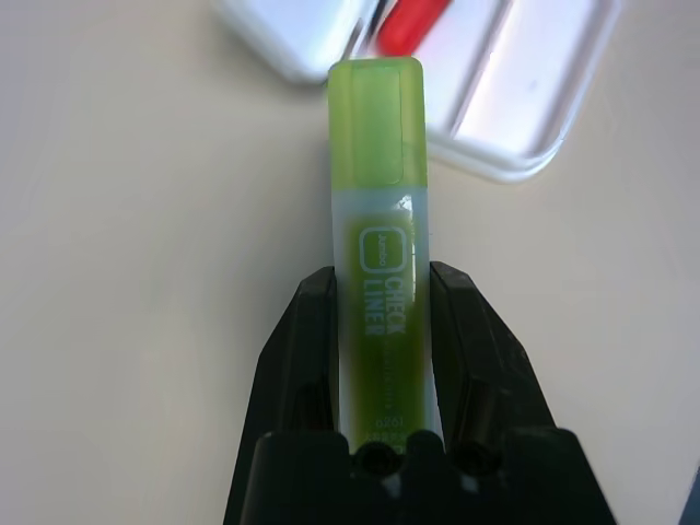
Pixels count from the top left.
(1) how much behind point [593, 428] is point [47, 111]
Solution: 33 mm.
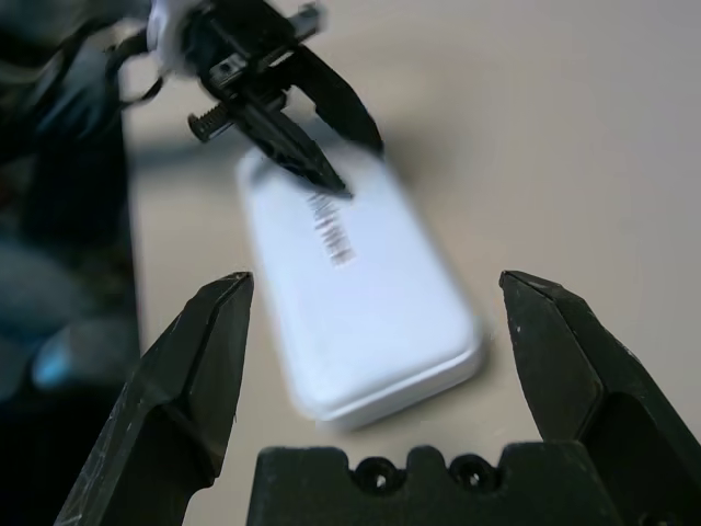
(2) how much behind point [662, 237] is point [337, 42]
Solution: 197 mm.
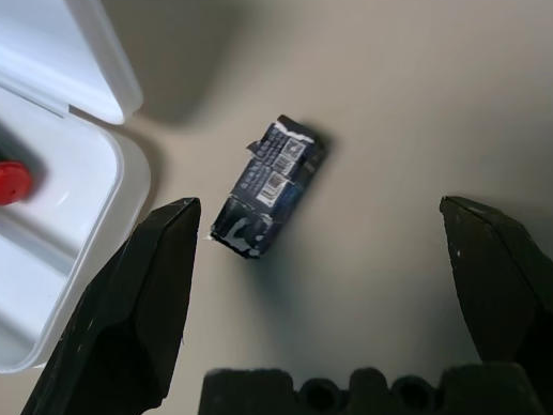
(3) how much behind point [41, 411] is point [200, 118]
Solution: 83 mm.
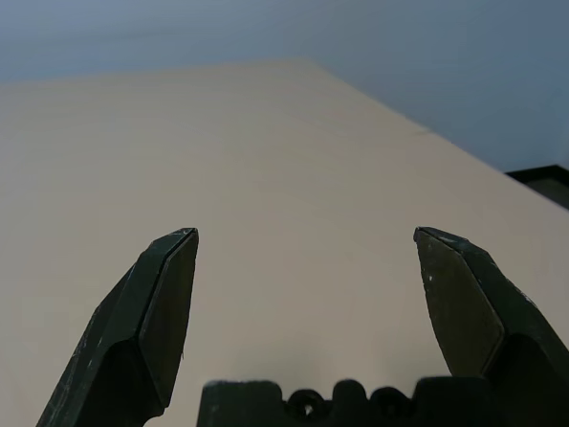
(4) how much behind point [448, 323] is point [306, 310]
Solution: 132 mm.
